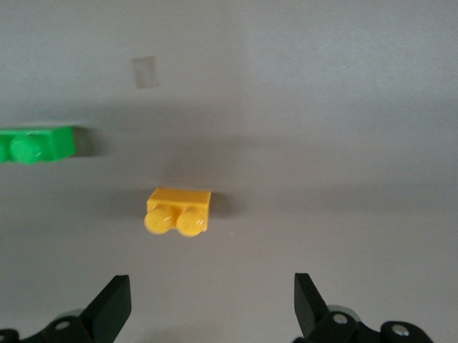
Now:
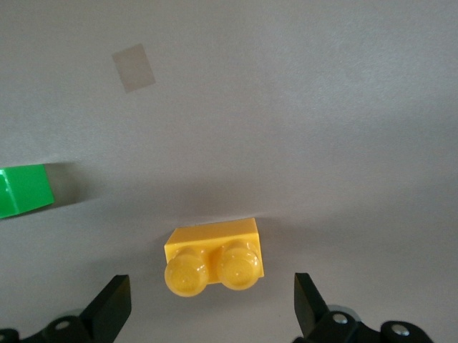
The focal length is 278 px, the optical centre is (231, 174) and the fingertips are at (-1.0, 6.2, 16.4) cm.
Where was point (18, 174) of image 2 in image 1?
[57, 134]
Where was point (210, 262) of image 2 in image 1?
[174, 215]
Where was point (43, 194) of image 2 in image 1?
[69, 147]
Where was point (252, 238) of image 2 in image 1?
[202, 207]
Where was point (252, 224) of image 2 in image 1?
[207, 196]
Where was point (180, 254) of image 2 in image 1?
[156, 208]
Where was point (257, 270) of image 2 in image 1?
[201, 226]
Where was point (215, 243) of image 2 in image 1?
[179, 205]
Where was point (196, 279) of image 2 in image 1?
[163, 225]
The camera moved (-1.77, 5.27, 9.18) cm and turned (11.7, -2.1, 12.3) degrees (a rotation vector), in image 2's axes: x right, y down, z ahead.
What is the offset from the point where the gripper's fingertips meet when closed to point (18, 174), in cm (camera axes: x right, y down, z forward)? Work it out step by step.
Same point in image 1: (57, 134)
Lens distortion: small
Corrected for the turn = (57, 134) rotated by (-11.7, 2.1, -12.3) degrees = (72, 227)
Disparity in x = 72 − 18 = 54 px
Pixels from centre = 72 − 231 = -159 px
Depth = (focal length × move right − pixels from centre × move ahead) / disparity = (278 × (-1.77) − (-159) × 9.18) / 54 = (-492.06 − (-1459.62)) / 54 = 967.56 / 54 = 17.9 cm
Right of the camera = (x − centre x) × depth / focal length = (18 − 231) × 17.9 / 278 = -13.7 cm
Down from the camera = (y − centre y) × depth / focal length = (174 − 174) × 17.9 / 278 = 0.0 cm
From the fingertips = (right, down, depth) − fingertips = (-13.7, 0.0, 17.9) − (-1.0, 6.2, 16.4) = (-12.7, -6.2, 1.5) cm
Between the fingers? no
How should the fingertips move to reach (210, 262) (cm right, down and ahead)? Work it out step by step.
Same point in image 1: (174, 215)
Lens distortion: small
Corrected for the turn = (174, 215) rotated by (-11.7, 2.1, -12.3) degrees = (198, 286)
Disparity in y = 286 − 262 = 24 px
Pixels from centre = 286 − 174 = 112 px
Depth = (focal length × move down − pixels from centre × move ahead) / disparity = (278 × 5.27 − 112 × 9.18) / 24 = (1465.06 − 1028.16) / 24 = 436.9 / 24 = 18.2 cm
Right of the camera = (x − centre x) × depth / focal length = (210 − 231) × 18.2 / 278 = -1.4 cm
Down from the camera = (y − centre y) × depth / focal length = (262 − 174) × 18.2 / 278 = 5.8 cm
From the fingertips = (right, down, depth) − fingertips = (-1.4, 5.8, 18.2) − (-1.0, 6.2, 16.4) = (-0.4, -0.4, 1.8) cm
Between the fingers? no
